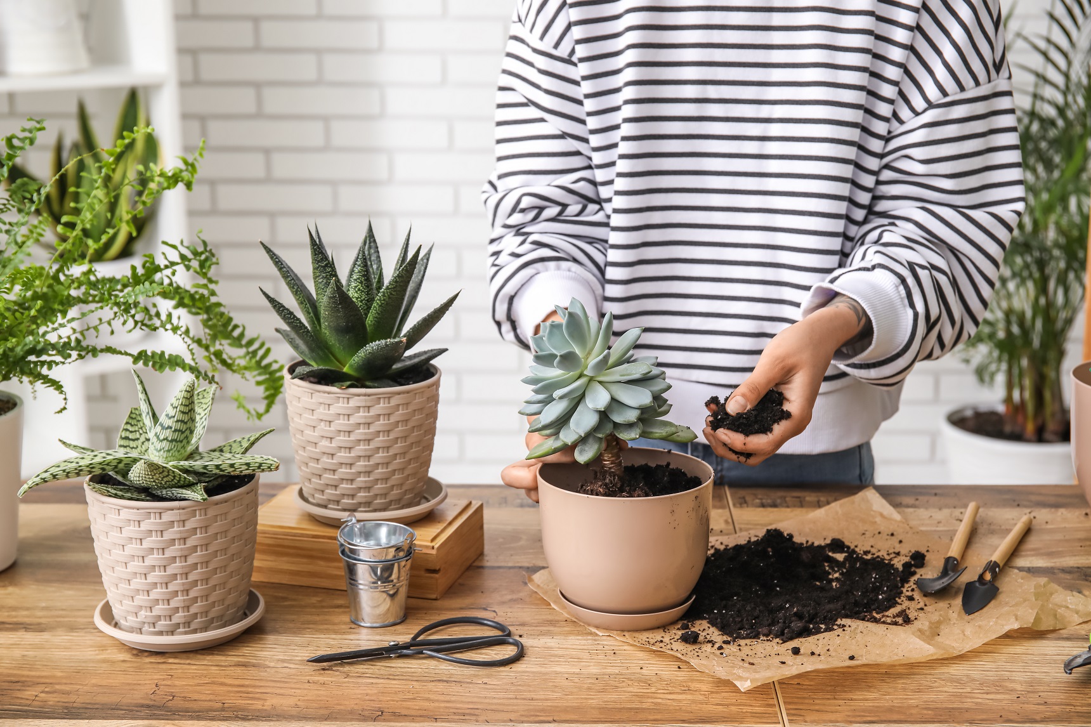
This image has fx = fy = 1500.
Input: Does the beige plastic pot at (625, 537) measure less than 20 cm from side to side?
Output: Yes.
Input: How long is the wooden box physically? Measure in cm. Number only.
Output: 21
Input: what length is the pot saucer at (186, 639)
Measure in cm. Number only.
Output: 14
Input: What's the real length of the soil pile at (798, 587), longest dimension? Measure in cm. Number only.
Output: 20
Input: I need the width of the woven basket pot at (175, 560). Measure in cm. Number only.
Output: 13
